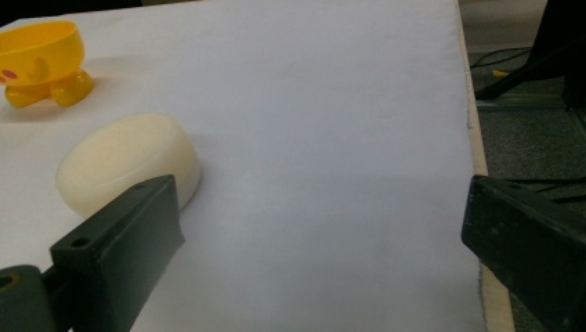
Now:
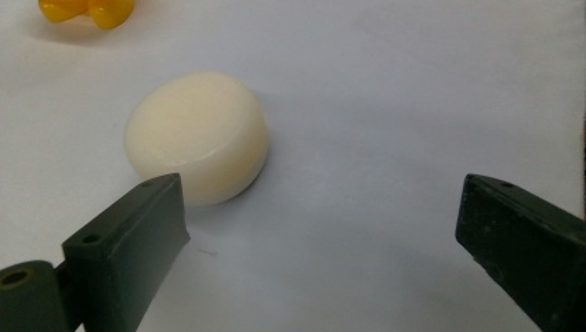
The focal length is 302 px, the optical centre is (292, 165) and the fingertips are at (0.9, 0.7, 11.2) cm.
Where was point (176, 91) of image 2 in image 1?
[110, 130]
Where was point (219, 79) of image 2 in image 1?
[149, 116]
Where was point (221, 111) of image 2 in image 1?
[148, 138]
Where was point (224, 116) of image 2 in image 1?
[149, 141]
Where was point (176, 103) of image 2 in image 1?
[108, 138]
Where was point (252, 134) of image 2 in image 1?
[174, 153]
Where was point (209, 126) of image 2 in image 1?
[135, 150]
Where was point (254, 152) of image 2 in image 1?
[179, 169]
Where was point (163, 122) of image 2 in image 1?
[94, 154]
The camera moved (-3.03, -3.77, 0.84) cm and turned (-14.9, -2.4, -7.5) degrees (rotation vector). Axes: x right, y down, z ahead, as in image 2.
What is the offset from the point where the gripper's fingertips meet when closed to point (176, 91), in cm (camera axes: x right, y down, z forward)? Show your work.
In image 1: (110, 130)
Lens distortion: small
With the camera's turn undone = (110, 130) rotated by (14.9, 2.4, 7.5) degrees = (125, 23)
Disparity in y = 23 - 91 = -68 px
Pixels from centre = 23 - 165 = -142 px
Depth = (focal length * move down - pixels from centre * move ahead) / disparity = (302 * (-3.77) - (-142) * 0.84) / (-68) = (-1138.54 - (-119.28)) / (-68) = -1019.26 / (-68) = 15.0 cm
Right of the camera = (x - centre x) * depth / focal length = (176 - 292) * 15.0 / 302 = -5.8 cm
Down from the camera = (y - centre y) * depth / focal length = (91 - 165) * 15.0 / 302 = -3.7 cm
Offset = (right, down, depth) - fingertips = (-5.8, -3.7, 15.0) - (0.9, 0.7, 11.2) = (-6.7, -4.4, 3.8) cm
Is that point where the fingertips would close? no
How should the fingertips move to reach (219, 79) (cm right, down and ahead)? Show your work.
In image 1: (149, 116)
Lens distortion: small
With the camera's turn undone = (149, 116) rotated by (14.9, 2.4, 7.5) degrees = (166, 12)
Disparity in y = 12 - 79 = -67 px
Pixels from centre = 12 - 165 = -153 px
Depth = (focal length * move down - pixels from centre * move ahead) / disparity = (302 * (-3.77) - (-153) * 0.84) / (-67) = (-1138.54 - (-128.52)) / (-67) = -1010.02 / (-67) = 15.1 cm
Right of the camera = (x - centre x) * depth / focal length = (219 - 292) * 15.1 / 302 = -3.6 cm
Down from the camera = (y - centre y) * depth / focal length = (79 - 165) * 15.1 / 302 = -4.3 cm
Offset = (right, down, depth) - fingertips = (-3.6, -4.3, 15.1) - (0.9, 0.7, 11.2) = (-4.5, -5.0, 3.9) cm
Is that point where the fingertips would close? no
